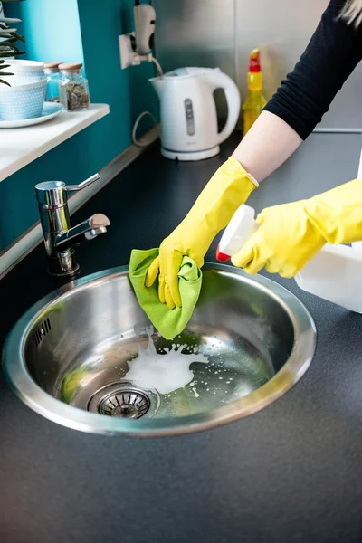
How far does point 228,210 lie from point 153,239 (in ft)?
0.73

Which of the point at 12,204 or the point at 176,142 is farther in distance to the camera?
the point at 176,142

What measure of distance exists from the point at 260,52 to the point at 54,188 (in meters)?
1.17

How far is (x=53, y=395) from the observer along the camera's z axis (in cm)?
100

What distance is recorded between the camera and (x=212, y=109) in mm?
1745

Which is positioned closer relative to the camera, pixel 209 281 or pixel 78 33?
pixel 209 281

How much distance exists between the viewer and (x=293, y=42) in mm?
1878

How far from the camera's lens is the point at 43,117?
119 centimetres

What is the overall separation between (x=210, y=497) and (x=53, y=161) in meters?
0.96

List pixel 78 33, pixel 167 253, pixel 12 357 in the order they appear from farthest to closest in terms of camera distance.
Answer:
1. pixel 78 33
2. pixel 167 253
3. pixel 12 357

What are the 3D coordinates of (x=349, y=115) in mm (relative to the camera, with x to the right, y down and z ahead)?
(573, -530, 1917)

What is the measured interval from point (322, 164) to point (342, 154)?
0.38ft

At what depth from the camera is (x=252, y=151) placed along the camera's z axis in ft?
3.66

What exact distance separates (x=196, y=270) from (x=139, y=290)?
0.42ft

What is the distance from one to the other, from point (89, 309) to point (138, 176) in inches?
26.7

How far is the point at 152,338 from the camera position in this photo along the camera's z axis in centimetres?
116

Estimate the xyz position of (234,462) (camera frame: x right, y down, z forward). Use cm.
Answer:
(6, 22, 66)

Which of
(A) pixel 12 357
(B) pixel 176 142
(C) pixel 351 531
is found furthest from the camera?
(B) pixel 176 142

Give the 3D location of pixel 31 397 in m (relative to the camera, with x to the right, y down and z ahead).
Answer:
(-0.21, 0.17, 0.78)

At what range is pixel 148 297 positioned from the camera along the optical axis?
1080mm

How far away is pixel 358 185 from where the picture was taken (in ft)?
2.76

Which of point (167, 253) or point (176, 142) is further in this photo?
point (176, 142)

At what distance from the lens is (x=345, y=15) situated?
1.06m
